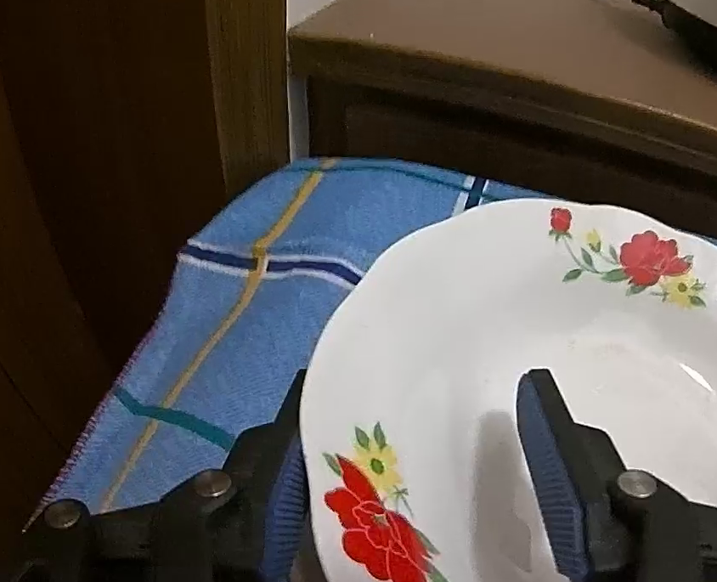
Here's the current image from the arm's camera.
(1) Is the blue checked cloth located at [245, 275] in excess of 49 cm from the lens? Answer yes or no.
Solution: No
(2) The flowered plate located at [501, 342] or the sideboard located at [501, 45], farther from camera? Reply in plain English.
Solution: In this photo, of the flowered plate located at [501, 342] and the sideboard located at [501, 45], the more distant one is the sideboard.
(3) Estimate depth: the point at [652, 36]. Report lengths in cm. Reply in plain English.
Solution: The photo places the point at [652, 36] at a depth of 32.3 cm.
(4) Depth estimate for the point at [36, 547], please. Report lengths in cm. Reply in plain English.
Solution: The photo places the point at [36, 547] at a depth of 6.5 cm.
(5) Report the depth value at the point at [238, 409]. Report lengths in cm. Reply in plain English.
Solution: The point at [238, 409] has a depth from the camera of 15.3 cm.
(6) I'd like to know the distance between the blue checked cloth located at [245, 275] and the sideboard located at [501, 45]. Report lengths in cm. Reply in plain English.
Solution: The real-world distance between the blue checked cloth located at [245, 275] and the sideboard located at [501, 45] is approximately 19.5 cm.
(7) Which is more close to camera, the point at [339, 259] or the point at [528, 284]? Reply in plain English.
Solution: Of the point at [339, 259] and the point at [528, 284], the camera is closer to the point at [528, 284].
